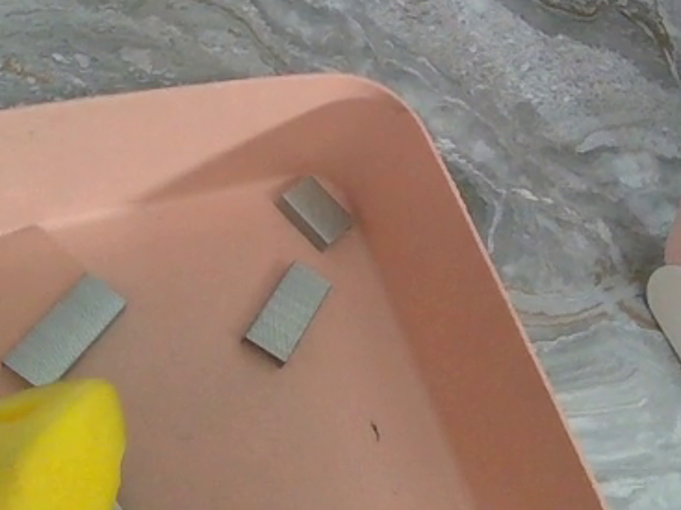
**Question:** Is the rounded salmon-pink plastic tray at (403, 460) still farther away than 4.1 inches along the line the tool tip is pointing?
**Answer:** no

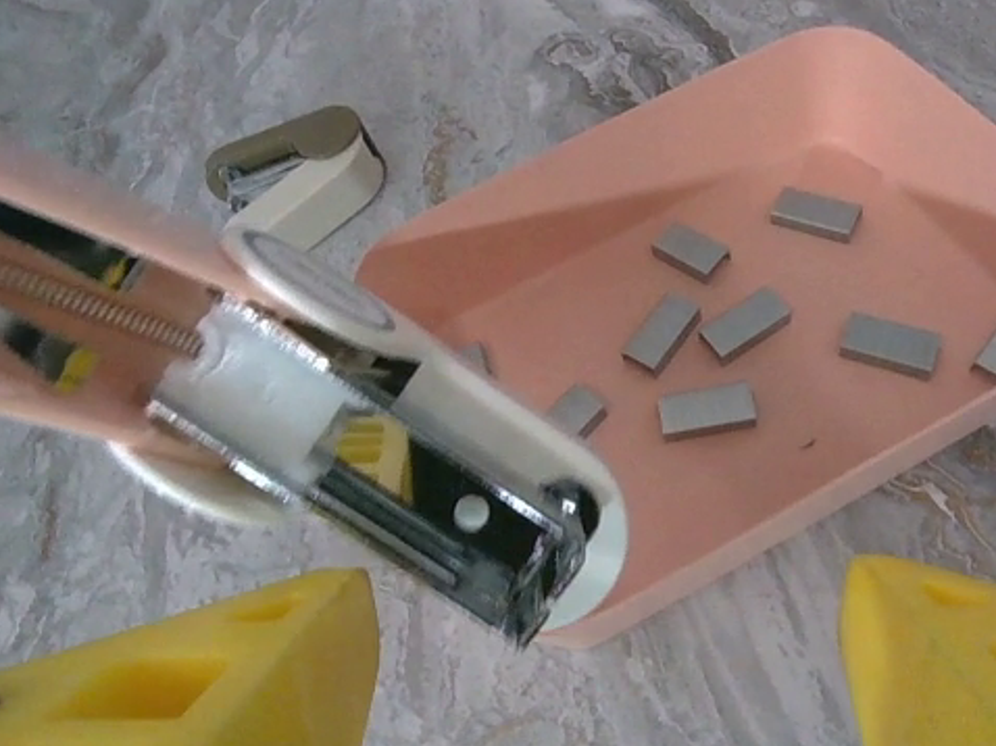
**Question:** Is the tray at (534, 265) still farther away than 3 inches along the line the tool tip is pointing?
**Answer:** yes

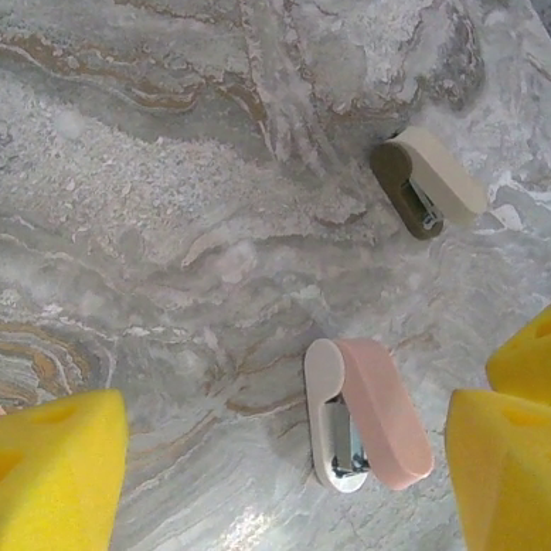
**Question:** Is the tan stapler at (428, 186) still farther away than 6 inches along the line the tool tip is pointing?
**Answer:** yes

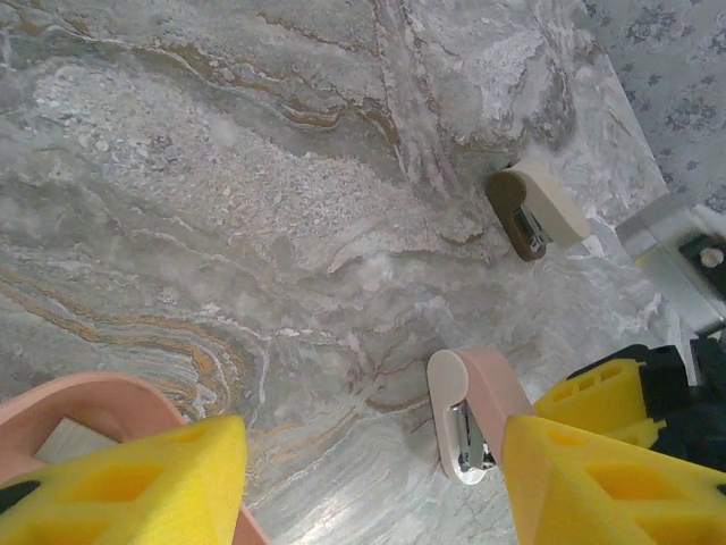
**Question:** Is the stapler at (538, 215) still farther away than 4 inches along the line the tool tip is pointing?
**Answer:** yes

